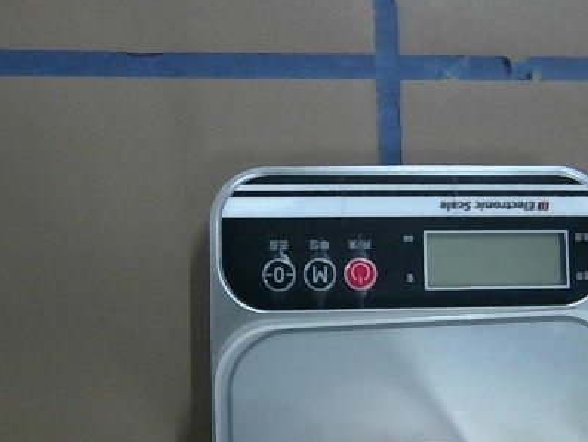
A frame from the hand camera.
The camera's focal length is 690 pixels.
> How far away does the surface at 532,132 sit from the point where this was shot?
1) 27.8 centimetres
2) 18.6 centimetres
1)
> How far away does the surface at 314,110 sit from the point where this was shot?
1) 164.1 centimetres
2) 49.5 centimetres
3) 90.1 centimetres
4) 27.2 centimetres
4)
> How far away does the surface at 507,214 sit from the point where this was shot?
1) 72.2 centimetres
2) 121.9 centimetres
3) 42.8 centimetres
4) 25.3 centimetres
4)
> How far away does the surface at 489,331 sit from the point where this was shot?
1) 23.4 centimetres
2) 36.3 centimetres
1)
> How far away does the surface at 228,195 sit from the point where this was shot?
1) 24.7 centimetres
2) 49.6 centimetres
1)
> How far away does the surface at 385,129 sit from the point where this was shot?
1) 13.4 centimetres
2) 27.3 centimetres
2)
